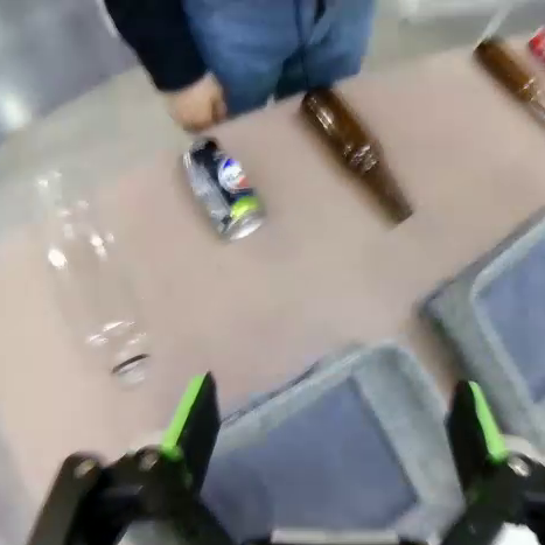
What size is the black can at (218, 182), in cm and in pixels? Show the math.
True size ≈ 12.1 cm
Endpoints: (196, 142), (248, 235)
Size in the image = √((248 − 196)² + (235 − 142)²) = 107 px
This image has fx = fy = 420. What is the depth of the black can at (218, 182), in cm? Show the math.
Distance = focal length × true size ÷ size in the image = 420 × 12.1 ÷ 107 = 47.5 cm
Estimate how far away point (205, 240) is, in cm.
46.5
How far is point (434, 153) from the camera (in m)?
0.53
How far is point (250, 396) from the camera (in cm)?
42.6
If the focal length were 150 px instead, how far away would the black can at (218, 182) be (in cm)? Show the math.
Distance = focal length × true size ÷ size in the image = 150 × 12.1 ÷ 107 = 17.0 cm
